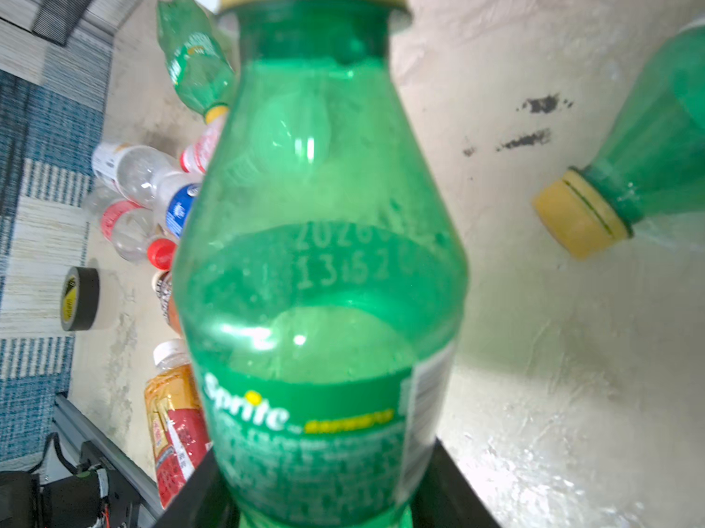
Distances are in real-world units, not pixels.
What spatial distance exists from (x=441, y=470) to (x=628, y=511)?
12.4cm

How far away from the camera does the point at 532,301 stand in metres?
0.165

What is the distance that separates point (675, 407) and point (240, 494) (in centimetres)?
16.5

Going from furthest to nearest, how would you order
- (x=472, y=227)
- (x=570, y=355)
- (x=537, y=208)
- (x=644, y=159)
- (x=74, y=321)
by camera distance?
(x=74, y=321), (x=472, y=227), (x=570, y=355), (x=537, y=208), (x=644, y=159)

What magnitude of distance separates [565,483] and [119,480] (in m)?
0.483

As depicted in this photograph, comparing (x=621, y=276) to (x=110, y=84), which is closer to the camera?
(x=621, y=276)

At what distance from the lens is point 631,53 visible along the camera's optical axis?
153 millimetres

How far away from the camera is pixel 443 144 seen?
0.197 metres

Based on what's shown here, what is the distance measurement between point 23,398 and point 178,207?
63.1cm

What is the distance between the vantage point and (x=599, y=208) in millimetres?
118

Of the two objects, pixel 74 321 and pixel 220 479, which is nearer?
pixel 220 479

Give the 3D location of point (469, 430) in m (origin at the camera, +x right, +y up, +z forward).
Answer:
(0.061, -0.082, 0.176)

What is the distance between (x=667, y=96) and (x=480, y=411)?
14.2 centimetres

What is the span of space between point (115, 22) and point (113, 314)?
0.587 meters

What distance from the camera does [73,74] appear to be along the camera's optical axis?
60.5cm

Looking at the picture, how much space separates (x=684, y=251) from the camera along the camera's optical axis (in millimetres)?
139

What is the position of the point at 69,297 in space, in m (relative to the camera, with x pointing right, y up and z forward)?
(-0.519, -0.058, 0.536)

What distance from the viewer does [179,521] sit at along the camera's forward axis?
0.058 metres

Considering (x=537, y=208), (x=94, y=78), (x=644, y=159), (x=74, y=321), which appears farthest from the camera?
(x=94, y=78)

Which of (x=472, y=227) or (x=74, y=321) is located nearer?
(x=472, y=227)

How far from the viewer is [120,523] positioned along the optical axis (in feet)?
1.196

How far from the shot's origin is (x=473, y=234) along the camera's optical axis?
0.183 meters

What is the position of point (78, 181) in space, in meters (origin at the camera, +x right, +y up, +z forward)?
(-0.583, 0.164, 0.616)
